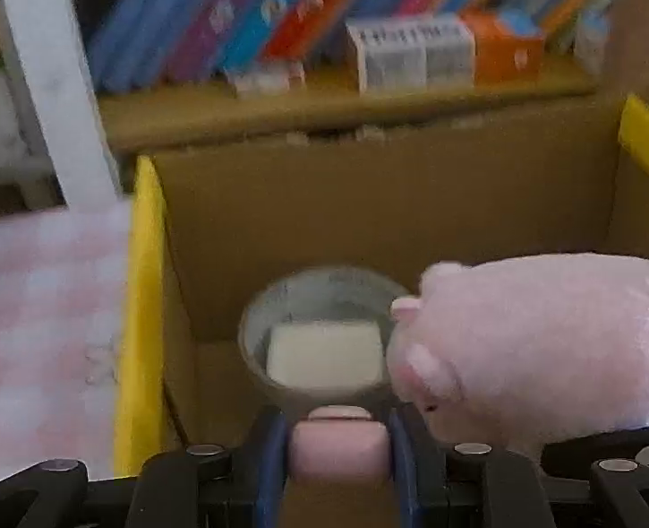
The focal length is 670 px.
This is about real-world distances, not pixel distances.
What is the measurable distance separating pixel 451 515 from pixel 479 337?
3.71 inches

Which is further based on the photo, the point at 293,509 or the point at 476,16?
the point at 476,16

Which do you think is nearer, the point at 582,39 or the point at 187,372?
the point at 187,372

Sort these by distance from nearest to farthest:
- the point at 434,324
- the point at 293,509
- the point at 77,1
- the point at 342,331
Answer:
the point at 434,324 < the point at 293,509 < the point at 342,331 < the point at 77,1

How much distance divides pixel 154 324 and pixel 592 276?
140mm

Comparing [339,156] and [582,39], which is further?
[582,39]

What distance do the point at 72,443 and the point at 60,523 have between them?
9.84 inches

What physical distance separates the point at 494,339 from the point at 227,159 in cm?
14.9

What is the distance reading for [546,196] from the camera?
31.5 cm

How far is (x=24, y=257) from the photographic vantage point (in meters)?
0.420

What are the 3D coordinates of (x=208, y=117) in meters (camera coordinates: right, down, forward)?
(-0.084, -0.105, 0.468)

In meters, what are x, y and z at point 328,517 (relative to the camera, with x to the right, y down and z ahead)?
(0.001, 0.106, 0.266)

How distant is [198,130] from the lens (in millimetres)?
467

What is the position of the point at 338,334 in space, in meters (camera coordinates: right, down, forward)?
(0.007, 0.033, 0.309)

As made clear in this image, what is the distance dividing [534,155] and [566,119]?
0.075ft

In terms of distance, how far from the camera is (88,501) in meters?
0.090

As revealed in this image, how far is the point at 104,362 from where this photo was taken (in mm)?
345

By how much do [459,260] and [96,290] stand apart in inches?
8.49

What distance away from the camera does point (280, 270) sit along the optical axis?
0.319 metres

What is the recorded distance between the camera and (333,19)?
48.8 centimetres

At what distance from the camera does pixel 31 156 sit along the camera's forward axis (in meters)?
0.513

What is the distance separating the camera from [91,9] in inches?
18.42

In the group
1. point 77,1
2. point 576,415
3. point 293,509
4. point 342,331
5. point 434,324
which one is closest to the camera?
point 576,415
